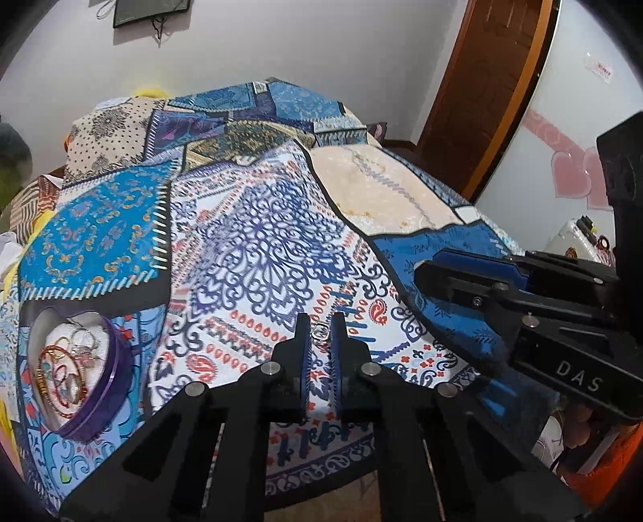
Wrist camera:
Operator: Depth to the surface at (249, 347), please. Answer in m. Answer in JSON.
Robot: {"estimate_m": 0.121}
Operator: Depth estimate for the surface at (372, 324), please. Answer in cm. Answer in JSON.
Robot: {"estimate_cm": 14.3}
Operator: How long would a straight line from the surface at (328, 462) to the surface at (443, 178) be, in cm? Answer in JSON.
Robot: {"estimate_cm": 211.2}
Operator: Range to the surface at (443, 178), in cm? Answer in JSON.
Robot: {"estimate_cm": 178.5}
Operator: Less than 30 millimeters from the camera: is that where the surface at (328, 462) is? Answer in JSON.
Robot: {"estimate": false}
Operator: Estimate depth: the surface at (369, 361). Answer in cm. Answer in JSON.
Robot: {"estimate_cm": 8.6}
